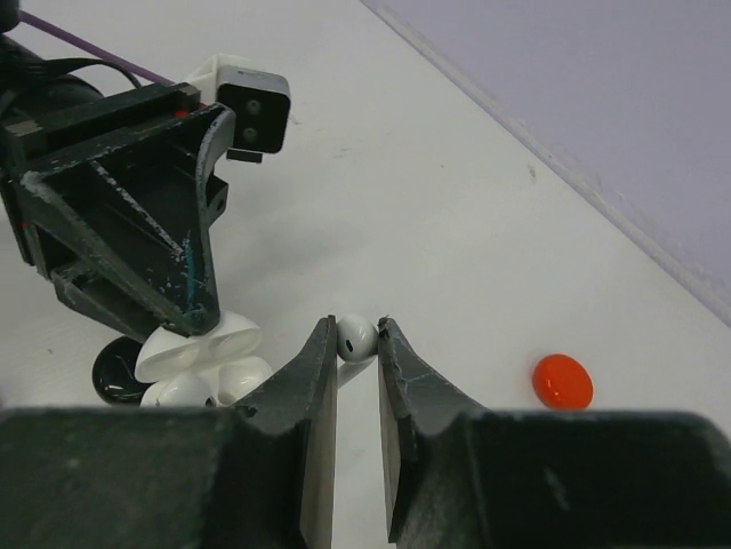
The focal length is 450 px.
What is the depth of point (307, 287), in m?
0.359
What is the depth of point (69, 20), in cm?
46.6
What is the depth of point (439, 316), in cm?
37.9
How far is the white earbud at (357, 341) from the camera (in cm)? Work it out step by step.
True size: about 1.5 cm
Endpoints: (357, 315), (357, 361)
Size in pixels = 361 - 315 = 46 px
Depth = focal length * true size / size in pixels = 450 * 1.5 / 46 = 14.7 cm
